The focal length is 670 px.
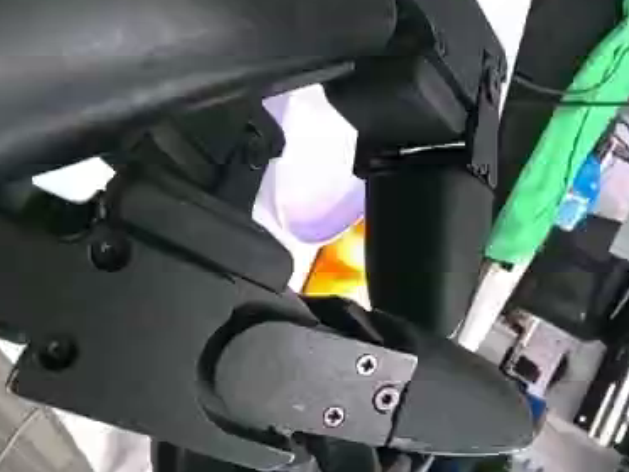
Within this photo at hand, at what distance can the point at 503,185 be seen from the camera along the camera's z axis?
0.843 metres

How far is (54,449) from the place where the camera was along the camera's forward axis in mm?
1647

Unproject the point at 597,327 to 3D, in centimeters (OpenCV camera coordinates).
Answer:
(88.6, 28.9, 199.9)

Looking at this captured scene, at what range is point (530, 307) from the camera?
211.8 cm

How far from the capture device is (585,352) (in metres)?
5.220

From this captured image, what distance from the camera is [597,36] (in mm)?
628

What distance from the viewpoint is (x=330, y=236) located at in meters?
0.402

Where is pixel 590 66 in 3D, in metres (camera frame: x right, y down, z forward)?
(0.284, -0.175, 0.652)

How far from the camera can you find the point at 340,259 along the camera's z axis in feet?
1.568

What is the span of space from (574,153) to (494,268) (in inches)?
14.21

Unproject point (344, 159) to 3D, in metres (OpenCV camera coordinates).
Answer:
(0.019, -0.048, 0.419)

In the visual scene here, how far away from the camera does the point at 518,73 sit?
0.711 meters

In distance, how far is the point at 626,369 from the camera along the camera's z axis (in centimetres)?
497.4
